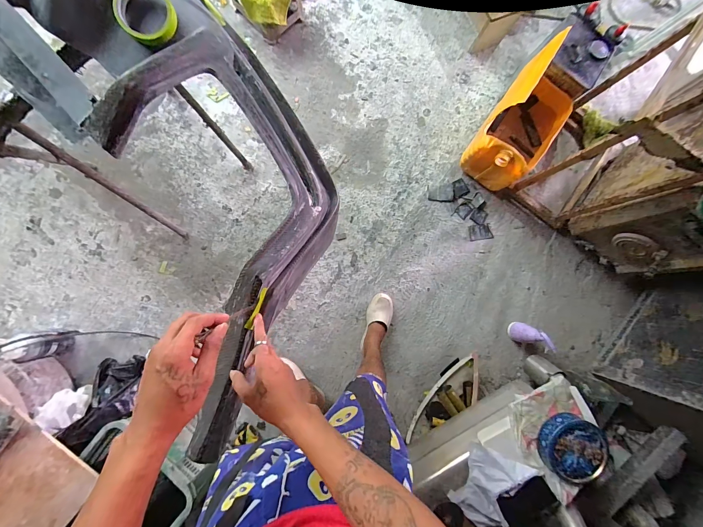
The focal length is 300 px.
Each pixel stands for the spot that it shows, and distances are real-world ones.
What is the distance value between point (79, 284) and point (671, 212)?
219.8 cm

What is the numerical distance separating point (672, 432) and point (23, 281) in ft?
8.110

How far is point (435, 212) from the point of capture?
138.4cm

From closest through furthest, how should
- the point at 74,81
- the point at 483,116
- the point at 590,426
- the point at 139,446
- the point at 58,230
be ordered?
the point at 139,446
the point at 74,81
the point at 590,426
the point at 58,230
the point at 483,116

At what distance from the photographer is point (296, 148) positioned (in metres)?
0.574

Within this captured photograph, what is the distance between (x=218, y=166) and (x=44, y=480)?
3.687 ft

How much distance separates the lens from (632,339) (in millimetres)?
1231

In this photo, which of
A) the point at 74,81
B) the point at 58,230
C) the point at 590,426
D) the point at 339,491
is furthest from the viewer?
the point at 58,230

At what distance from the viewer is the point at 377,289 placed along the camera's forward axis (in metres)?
1.303

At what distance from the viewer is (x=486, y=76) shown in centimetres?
151.8

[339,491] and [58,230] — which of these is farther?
[58,230]

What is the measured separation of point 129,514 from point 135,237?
1228 millimetres

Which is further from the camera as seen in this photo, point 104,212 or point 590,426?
point 104,212

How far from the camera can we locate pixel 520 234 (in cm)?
143.1

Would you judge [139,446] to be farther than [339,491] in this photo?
No

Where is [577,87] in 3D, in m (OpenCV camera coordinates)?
(0.905, -0.703, 1.219)

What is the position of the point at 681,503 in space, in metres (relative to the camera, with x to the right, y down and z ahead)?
(1.346, 0.977, 1.243)

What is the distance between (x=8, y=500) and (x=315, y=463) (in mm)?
1006

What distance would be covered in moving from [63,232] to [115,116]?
1.101m

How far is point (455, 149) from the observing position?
1.439m

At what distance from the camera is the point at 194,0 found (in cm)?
55.2

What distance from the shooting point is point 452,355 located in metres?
1.311

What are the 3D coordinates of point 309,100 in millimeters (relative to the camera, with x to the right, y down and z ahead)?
(-191, -743, 1387)
